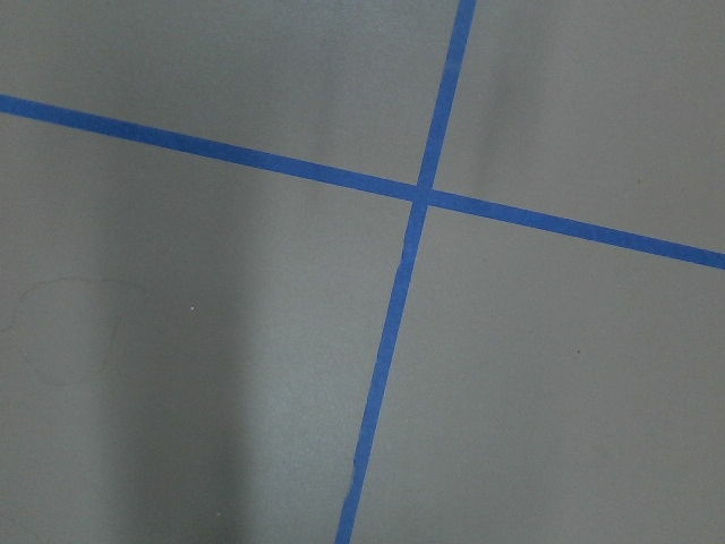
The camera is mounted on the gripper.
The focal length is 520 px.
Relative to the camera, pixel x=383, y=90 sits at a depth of 314 mm.
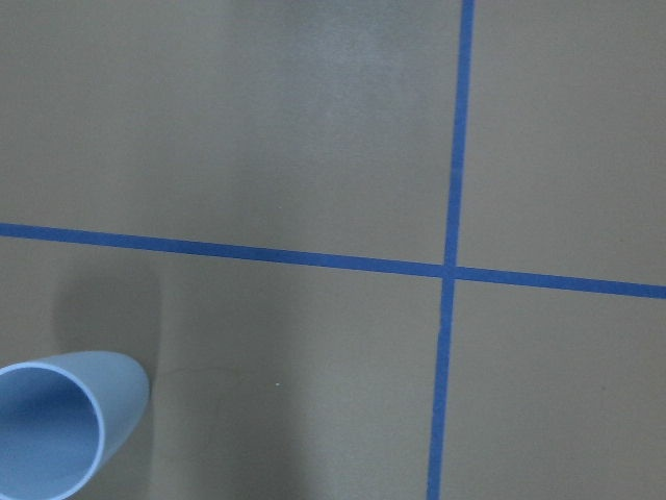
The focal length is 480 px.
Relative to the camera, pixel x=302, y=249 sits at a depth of 373 mm.
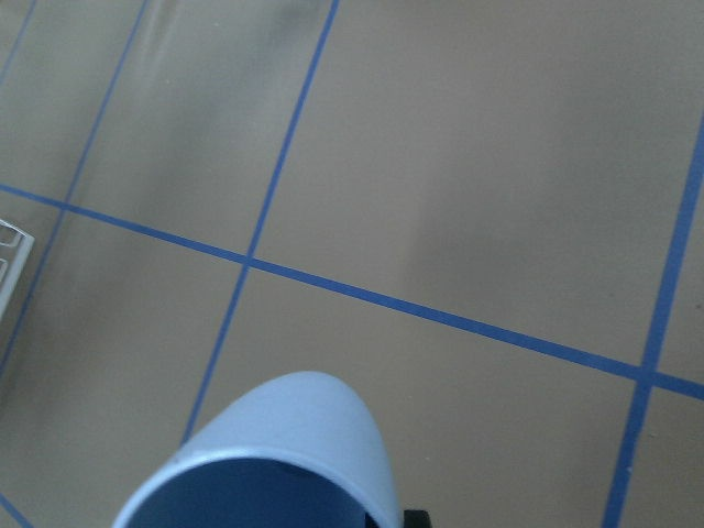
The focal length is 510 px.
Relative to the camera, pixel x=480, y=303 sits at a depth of 426 mm.
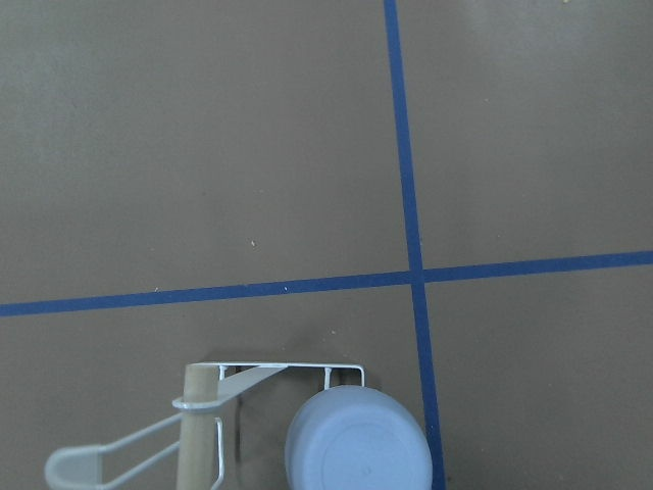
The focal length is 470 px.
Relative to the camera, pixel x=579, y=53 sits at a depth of 371 mm.
